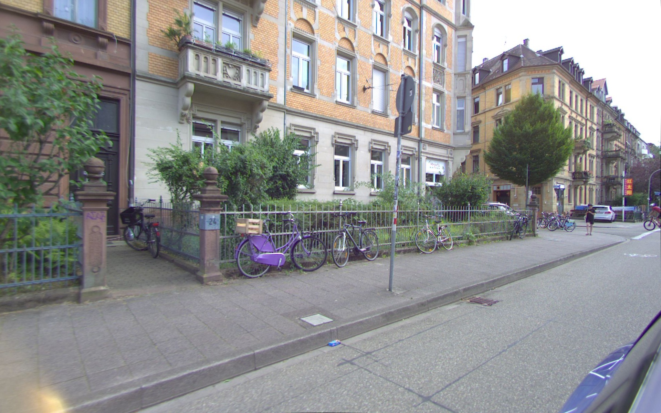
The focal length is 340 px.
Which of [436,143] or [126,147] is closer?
[126,147]

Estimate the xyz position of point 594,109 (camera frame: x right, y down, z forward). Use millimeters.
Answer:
(35429, -11786, 45171)

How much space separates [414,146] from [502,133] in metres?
8.85

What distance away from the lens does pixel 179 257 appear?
22.5 ft

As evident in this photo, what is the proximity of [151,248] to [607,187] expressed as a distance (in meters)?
61.4

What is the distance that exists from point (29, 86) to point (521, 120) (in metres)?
26.1

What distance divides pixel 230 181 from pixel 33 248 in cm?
322

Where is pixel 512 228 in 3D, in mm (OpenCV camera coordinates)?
(7723, 1020, 14189)

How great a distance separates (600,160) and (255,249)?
58.4 metres

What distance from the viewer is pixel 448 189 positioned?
56.2 ft

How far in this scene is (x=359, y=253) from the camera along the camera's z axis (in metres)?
8.02

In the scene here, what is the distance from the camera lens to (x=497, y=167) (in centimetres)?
2393

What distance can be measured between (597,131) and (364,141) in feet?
151

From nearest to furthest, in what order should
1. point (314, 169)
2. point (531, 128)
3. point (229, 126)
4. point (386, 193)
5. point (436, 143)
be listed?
point (386, 193) → point (229, 126) → point (314, 169) → point (436, 143) → point (531, 128)

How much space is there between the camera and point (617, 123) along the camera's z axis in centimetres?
4884

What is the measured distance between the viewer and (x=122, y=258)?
7225mm

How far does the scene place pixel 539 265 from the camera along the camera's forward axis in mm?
8385

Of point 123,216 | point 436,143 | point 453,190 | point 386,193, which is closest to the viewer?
point 123,216

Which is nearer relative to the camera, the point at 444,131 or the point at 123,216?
the point at 123,216

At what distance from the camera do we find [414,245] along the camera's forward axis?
9468 millimetres

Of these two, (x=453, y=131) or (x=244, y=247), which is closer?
(x=244, y=247)

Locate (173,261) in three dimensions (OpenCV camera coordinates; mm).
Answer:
(-3096, 1156, 6921)

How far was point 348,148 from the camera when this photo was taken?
16.9 meters
